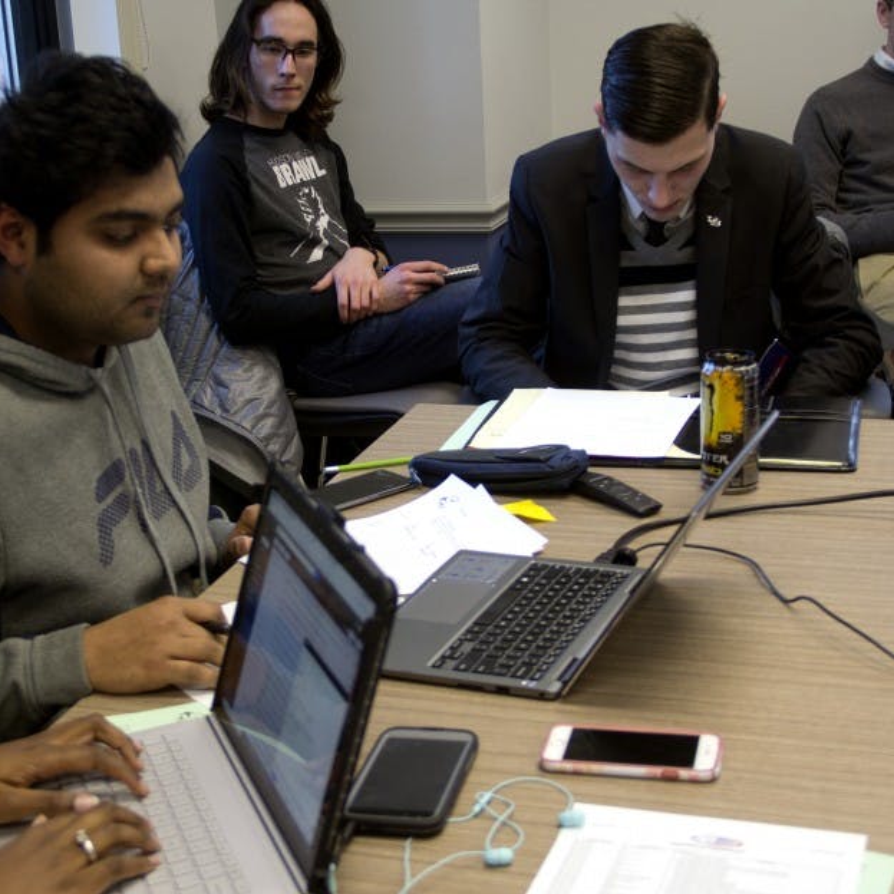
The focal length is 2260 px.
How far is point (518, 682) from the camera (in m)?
1.94
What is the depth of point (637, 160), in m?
2.79
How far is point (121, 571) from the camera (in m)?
2.17
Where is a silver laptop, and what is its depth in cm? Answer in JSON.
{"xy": [528, 613], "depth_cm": 206.3}
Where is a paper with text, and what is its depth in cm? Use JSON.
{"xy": [589, 421], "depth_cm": 262.2}
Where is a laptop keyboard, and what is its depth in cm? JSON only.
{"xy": [533, 622], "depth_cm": 204.3}
